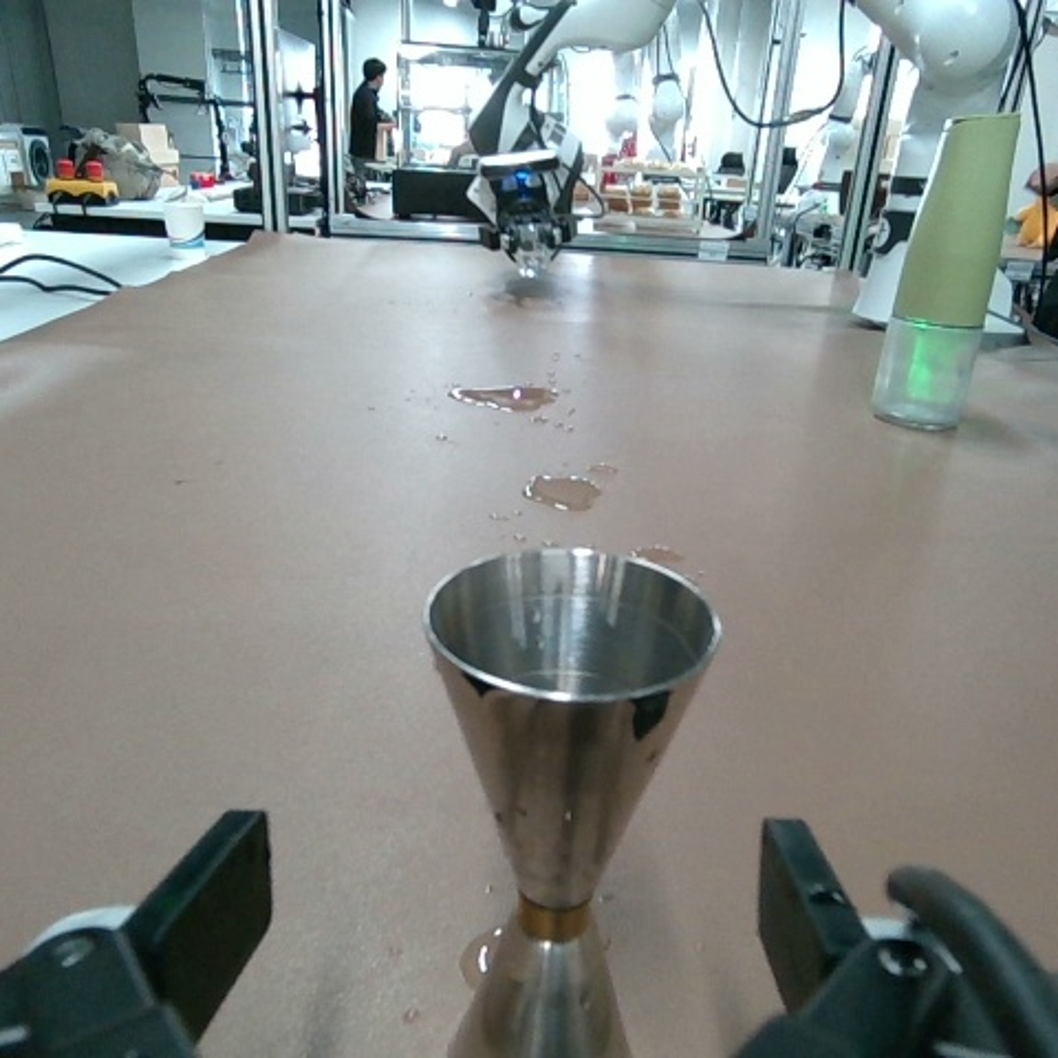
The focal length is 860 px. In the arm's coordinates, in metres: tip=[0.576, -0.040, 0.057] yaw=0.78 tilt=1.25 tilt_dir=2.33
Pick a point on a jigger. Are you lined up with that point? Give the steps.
Jigger: at (567, 772)
Spot straight below the gripper: (514, 910)
Gap right in the picture ≈ 0.008 m
Gap up in the picture ≈ -0.023 m (measured parallel to the ground, though from here the point appears above the landing spot)
Picture right, in the arm's axes = (cos(yaw), sin(yaw)) = (cos(0.78), sin(0.78)) = (0.711, 0.703)
Picture up, in the arm's axes = (-sin(yaw), cos(yaw)) = (-0.703, 0.711)
Move = gap right × picture right + gap up × picture up = 0.008 × (0.711, 0.703) + (-0.023) × (-0.703, 0.711) = (0.022, -0.011) m
New position = tip + move = (0.576, -0.040) + (0.022, -0.011) = (0.598, -0.051) m
Distance to move = √(0.022² + (-0.011)²) = 0.025 m
Lined up (within 0.02 m)? 0.025 ≥ 0.02, so no
